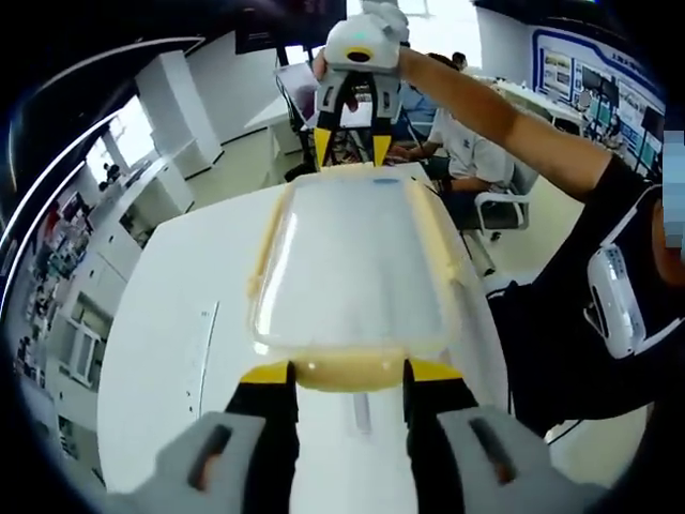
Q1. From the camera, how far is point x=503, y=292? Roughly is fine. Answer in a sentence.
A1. Seen from the camera, point x=503, y=292 lies at a depth of 54 cm.

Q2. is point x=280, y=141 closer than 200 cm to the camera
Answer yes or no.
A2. no

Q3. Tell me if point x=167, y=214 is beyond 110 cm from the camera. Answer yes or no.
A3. yes

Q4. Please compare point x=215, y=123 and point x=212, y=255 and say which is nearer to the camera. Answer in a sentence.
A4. In this photo, of point x=215, y=123 and point x=212, y=255, the one closer to the camera is point x=212, y=255.

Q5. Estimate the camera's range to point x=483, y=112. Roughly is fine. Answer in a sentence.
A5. The range from the camera to point x=483, y=112 is 24 cm.

